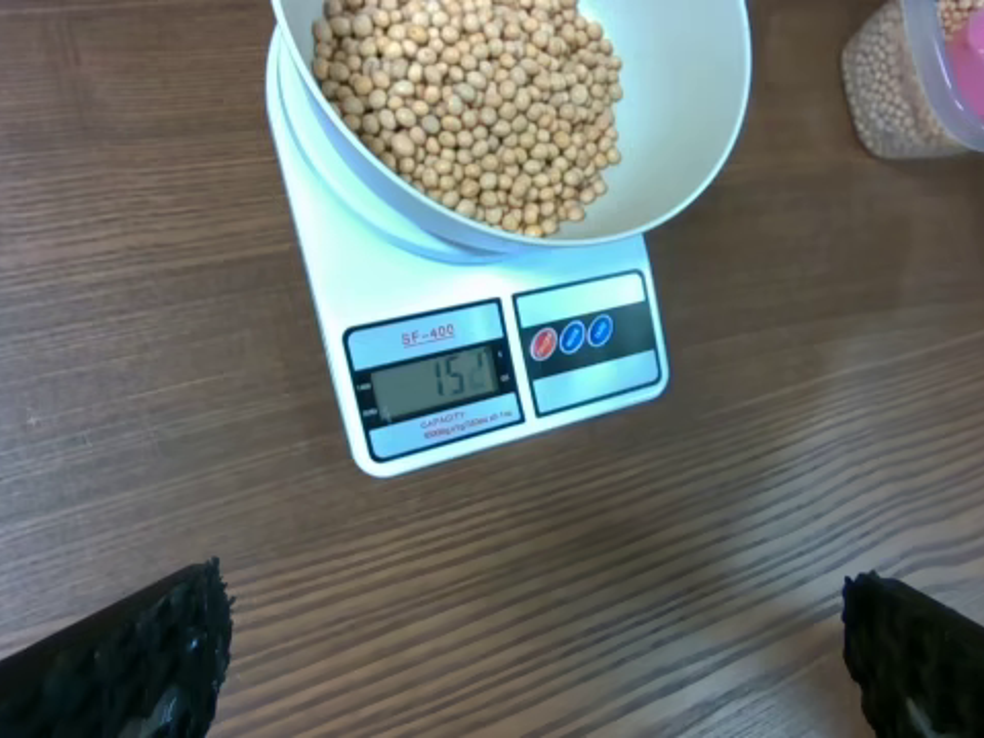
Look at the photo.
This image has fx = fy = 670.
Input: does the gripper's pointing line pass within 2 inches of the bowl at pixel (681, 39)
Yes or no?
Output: no
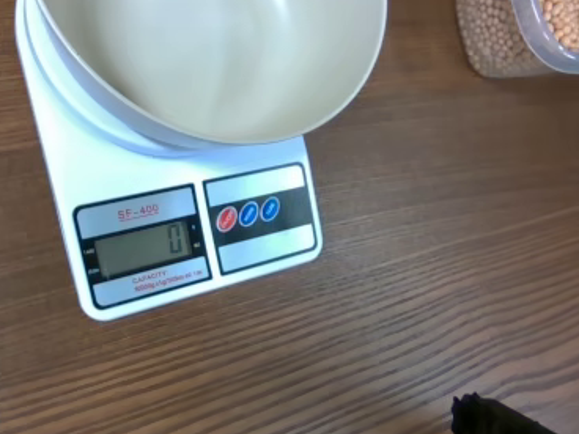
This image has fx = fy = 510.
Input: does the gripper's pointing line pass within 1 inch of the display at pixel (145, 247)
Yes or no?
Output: no
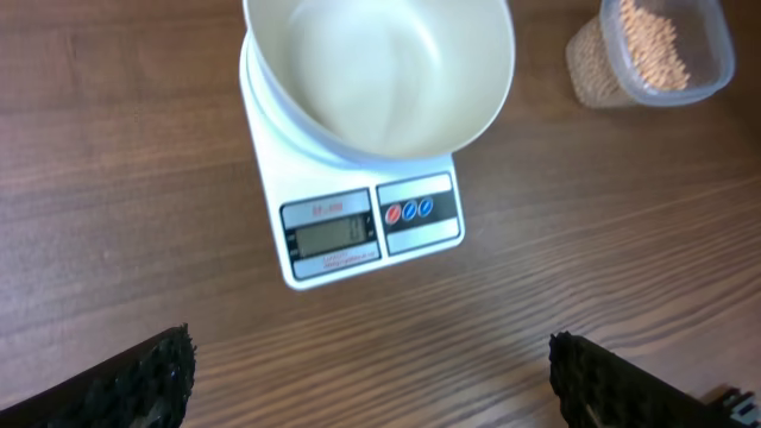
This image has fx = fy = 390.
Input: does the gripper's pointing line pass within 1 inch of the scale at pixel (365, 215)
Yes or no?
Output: no
